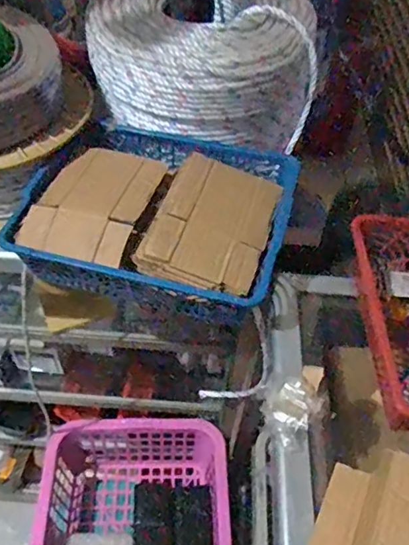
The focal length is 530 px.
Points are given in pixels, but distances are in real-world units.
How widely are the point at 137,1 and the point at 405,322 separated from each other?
51.4 cm

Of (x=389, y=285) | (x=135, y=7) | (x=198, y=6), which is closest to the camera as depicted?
(x=389, y=285)

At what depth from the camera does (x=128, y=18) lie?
25.75 inches

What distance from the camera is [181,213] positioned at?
23.22 inches

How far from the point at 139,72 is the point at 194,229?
205 mm

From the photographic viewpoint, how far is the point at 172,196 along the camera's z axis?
0.61 metres

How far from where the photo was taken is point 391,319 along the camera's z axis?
582 millimetres

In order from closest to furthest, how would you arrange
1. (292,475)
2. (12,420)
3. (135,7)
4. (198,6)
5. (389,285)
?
1. (292,475)
2. (389,285)
3. (135,7)
4. (198,6)
5. (12,420)

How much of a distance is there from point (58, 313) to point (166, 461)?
387mm

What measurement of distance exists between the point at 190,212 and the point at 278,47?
22.6cm

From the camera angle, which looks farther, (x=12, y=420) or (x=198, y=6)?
(x=12, y=420)

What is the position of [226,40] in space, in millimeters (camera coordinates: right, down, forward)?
(26, -270, 614)

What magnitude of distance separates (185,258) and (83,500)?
0.64 metres

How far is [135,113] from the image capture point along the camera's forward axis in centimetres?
67.4

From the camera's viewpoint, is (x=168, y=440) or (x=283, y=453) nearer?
(x=283, y=453)

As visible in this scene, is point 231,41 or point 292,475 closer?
point 292,475

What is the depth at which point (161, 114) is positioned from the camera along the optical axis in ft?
2.12

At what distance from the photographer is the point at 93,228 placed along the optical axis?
0.57 meters

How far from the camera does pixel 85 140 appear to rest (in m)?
0.65

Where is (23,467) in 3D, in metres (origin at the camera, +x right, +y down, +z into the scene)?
(-0.436, 0.470, 1.272)

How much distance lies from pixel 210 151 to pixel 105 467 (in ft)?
2.14

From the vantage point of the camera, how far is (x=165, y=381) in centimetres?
112.1

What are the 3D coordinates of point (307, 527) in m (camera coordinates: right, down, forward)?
(0.086, 0.214, 0.444)
